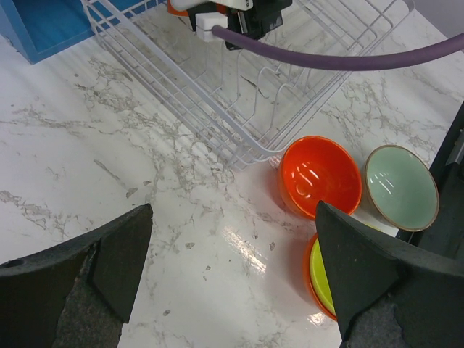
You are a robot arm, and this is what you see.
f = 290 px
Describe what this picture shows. A robot gripper's dark fingers reach over a white marble-patterned surface with a white wire rack, some colourful bowls and the corner of a blue container.
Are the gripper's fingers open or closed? They are open.
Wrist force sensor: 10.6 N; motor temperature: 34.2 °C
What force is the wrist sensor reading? The wrist force sensor reads 10.6 N.
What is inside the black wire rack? The wire rack is white, not black.
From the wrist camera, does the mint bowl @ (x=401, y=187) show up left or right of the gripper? Right
